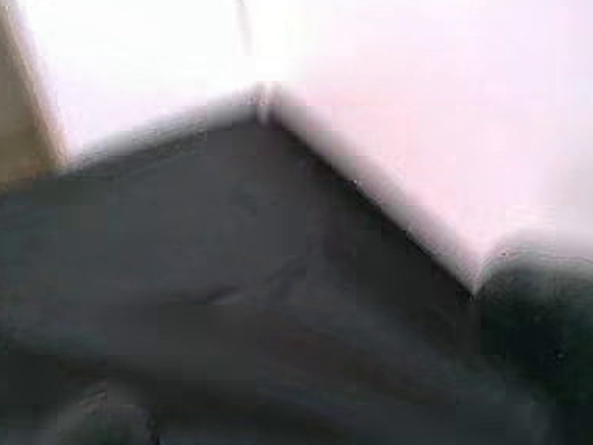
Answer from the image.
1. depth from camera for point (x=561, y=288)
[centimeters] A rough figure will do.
I'd say 8 centimeters.
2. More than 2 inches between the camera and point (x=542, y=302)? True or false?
true
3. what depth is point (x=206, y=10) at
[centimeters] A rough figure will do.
It's 58 centimeters away.
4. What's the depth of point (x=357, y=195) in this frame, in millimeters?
It's roughly 398 millimeters from the lens.
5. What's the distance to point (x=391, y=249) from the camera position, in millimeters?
It's 335 millimeters away.
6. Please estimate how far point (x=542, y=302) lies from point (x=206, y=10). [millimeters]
They're about 547 millimeters apart.
